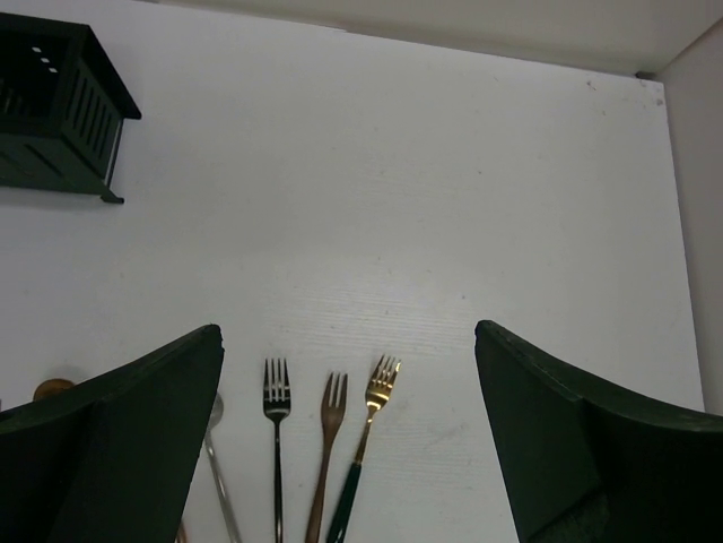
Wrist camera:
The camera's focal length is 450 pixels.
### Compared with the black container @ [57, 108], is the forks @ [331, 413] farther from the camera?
yep

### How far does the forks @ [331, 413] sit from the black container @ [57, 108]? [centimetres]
approximately 34.8 cm

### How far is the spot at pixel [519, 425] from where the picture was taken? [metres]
approximately 0.107 m

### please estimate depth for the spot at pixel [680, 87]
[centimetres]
approximately 57.3 cm

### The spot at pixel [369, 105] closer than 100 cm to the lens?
yep

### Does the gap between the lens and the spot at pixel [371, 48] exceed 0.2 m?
yep

